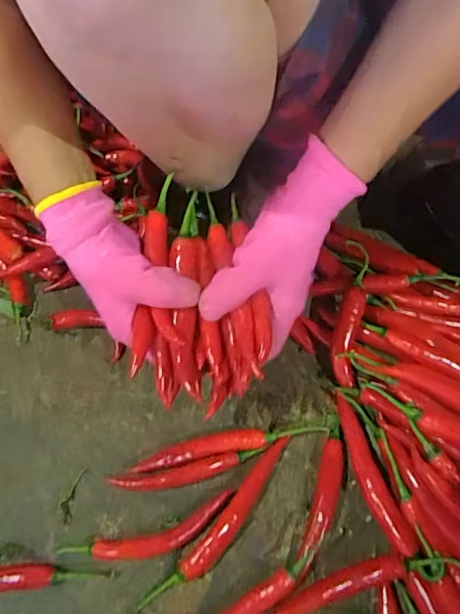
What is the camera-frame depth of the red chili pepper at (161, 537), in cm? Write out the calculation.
Edges: (60, 552), (235, 491)
Real size across the view ≈ 16.1 cm
Apparent size = √((235 - 60)² + (552 - 491)²) = 185 px
Focal length ≈ 500 px
Distance from the camera = focal length × real size / apparent size = 500 × 16.1 / 185 = 43.5 cm
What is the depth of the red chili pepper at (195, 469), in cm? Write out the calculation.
Edges: (109, 483), (263, 449)
Real size across the view ≈ 14.5 cm
Apparent size = √((263 - 109)² + (483 - 449)²) = 158 px
Distance from the camera = focal length × real size / apparent size = 500 × 14.5 / 158 = 45.9 cm
